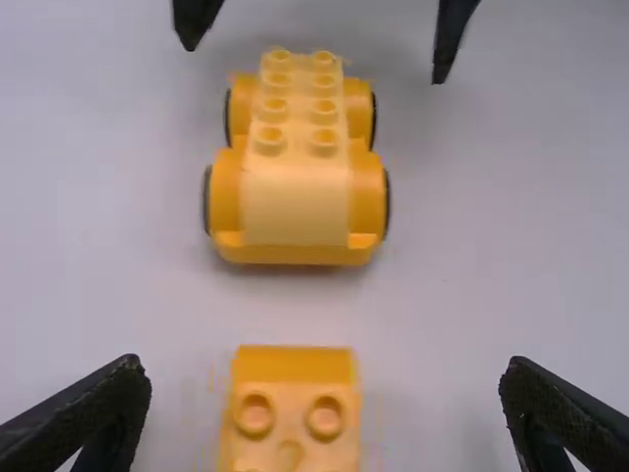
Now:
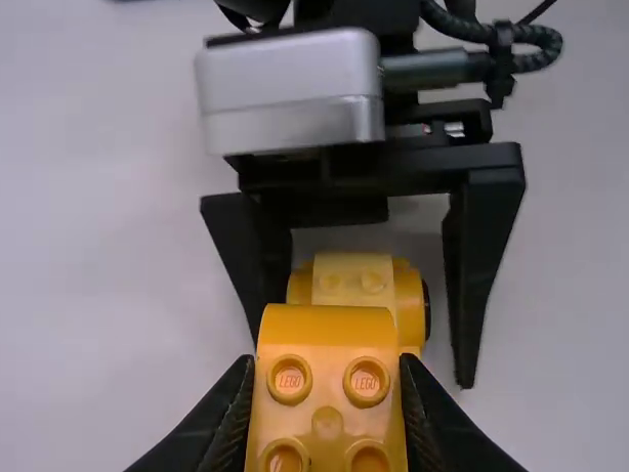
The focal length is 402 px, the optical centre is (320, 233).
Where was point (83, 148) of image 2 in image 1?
[14, 7]
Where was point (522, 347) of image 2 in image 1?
[464, 171]
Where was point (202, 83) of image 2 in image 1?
out of view
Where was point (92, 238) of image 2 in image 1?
[17, 74]
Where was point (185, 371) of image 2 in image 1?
[115, 177]
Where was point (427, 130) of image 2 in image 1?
out of view
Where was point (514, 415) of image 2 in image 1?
[456, 217]
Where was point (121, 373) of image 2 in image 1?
[38, 177]
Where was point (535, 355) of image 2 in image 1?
[475, 178]
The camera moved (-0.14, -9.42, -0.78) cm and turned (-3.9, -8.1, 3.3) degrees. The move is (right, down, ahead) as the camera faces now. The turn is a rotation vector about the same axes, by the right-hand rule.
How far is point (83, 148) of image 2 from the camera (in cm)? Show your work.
Same point in image 1: (14, 7)
Lens distortion: small
Without the rotation = (14, 7) rotated by (3.9, 8.1, -3.3) degrees = (74, 9)
Disparity in y = 9 - 148 = -139 px
Pixels from centre = 9 - 233 = -224 px
Depth = (focal length * move down - pixels from centre * move ahead) / disparity = (402 * (-9.42) - (-224) * (-0.78)) / (-139) = (-3786.84 - 174.72) / (-139) = -3961.56 / (-139) = 28.5 cm
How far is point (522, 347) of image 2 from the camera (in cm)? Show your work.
Same point in image 1: (464, 171)
Lens distortion: small
Without the rotation = (464, 171) rotated by (3.9, 8.1, -3.3) degrees = (530, 127)
Disparity in y = 127 - 347 = -220 px
Pixels from centre = 127 - 233 = -106 px
Depth = (focal length * move down - pixels from centre * move ahead) / disparity = (402 * (-9.42) - (-106) * (-0.78)) / (-220) = (-3786.84 - 82.68) / (-220) = -3869.52 / (-220) = 17.6 cm
